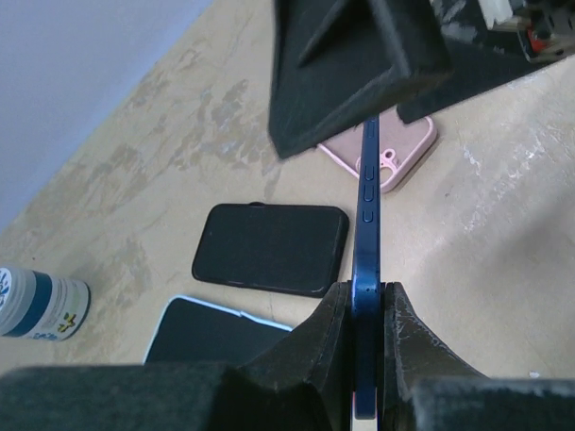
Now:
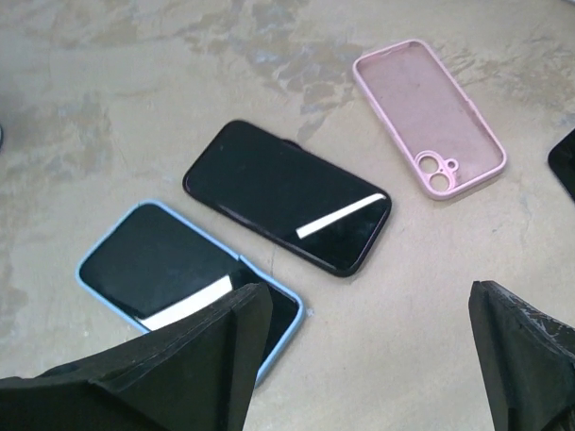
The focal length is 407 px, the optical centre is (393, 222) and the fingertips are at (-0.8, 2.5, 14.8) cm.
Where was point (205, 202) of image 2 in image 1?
[211, 280]
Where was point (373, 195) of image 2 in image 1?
[328, 215]
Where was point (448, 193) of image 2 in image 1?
[388, 182]
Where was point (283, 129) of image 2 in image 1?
[253, 195]
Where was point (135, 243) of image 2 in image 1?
[173, 333]
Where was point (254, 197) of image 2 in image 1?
[241, 260]
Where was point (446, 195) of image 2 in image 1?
[388, 184]
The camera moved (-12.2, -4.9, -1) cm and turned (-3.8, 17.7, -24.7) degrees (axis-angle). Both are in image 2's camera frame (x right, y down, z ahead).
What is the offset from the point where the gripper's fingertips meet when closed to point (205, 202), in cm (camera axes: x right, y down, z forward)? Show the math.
In image 1: (211, 280)
Lens distortion: small
Corrected for the turn = (211, 280) rotated by (3.8, -17.7, 24.7) degrees = (29, 133)
Parallax in x = 29 - 205 = -176 px
Pixels from centre = 29 - 393 = -364 px
Depth = (focal length × move right - pixels from centre × move ahead) / parallax = (407 × (-12.2) - (-364) × (-1)) / (-176) = (-4965.4 - 364) / (-176) = -5329.4 / (-176) = 30.3 cm
Right of the camera = (x - centre x) × depth / focal length = (205 - 393) × 30.3 / 407 = -14.0 cm
Down from the camera = (y - centre y) × depth / focal length = (202 - 222) × 30.3 / 407 = -1.5 cm
From the fingertips = (right, down, depth) - fingertips = (-14.0, -1.5, 30.3) - (-0.8, 2.5, 14.8) = (-13.2, -4.0, 15.5) cm
If I closed now, would that point be between the fingertips? no
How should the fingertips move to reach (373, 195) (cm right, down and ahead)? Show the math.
In image 1: (328, 215)
Lens distortion: small
Corrected for the turn = (328, 215) rotated by (3.8, -17.7, 24.7) degrees = (208, 128)
Parallax in x = 208 - 373 = -165 px
Pixels from centre = 208 - 393 = -185 px
Depth = (focal length × move right - pixels from centre × move ahead) / parallax = (407 × (-12.2) - (-185) × (-1)) / (-165) = (-4965.4 - 185) / (-165) = -5150.4 / (-165) = 31.2 cm
Right of the camera = (x - centre x) × depth / focal length = (373 - 393) × 31.2 / 407 = -1.5 cm
Down from the camera = (y - centre y) × depth / focal length = (195 - 222) × 31.2 / 407 = -2.1 cm
From the fingertips = (right, down, depth) - fingertips = (-1.5, -2.1, 31.2) - (-0.8, 2.5, 14.8) = (-0.7, -4.6, 16.4) cm
If I closed now, would that point be between the fingertips? no
